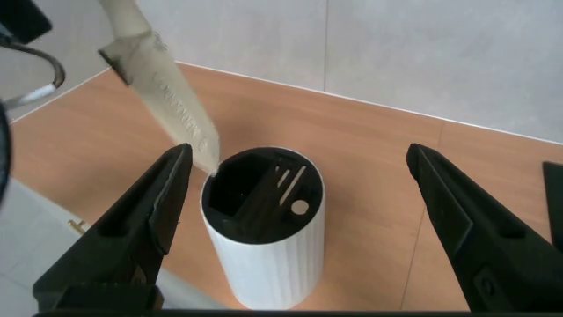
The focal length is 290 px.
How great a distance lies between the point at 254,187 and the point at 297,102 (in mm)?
514

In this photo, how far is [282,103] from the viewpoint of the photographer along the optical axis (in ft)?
2.729

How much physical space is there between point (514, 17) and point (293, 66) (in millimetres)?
501

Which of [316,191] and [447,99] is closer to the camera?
[316,191]

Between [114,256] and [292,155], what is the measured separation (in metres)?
0.322

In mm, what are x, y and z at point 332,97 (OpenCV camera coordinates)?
(155, -174, 831)

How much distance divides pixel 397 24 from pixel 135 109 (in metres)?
0.758

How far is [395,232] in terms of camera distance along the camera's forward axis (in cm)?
51.2

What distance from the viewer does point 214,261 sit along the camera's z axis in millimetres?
496

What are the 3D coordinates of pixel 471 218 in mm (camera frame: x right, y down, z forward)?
(55, 18, 81)

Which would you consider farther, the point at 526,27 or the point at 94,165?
the point at 94,165

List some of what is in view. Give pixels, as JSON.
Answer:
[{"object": "knife", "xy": [169, 90]}]

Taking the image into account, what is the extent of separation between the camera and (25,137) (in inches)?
32.40

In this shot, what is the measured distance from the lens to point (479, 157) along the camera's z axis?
63.1 cm

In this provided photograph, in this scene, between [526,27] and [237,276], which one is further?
[526,27]

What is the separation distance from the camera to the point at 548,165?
59.5 cm

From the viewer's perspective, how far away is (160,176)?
3.86 inches

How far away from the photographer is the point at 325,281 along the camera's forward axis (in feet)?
1.509
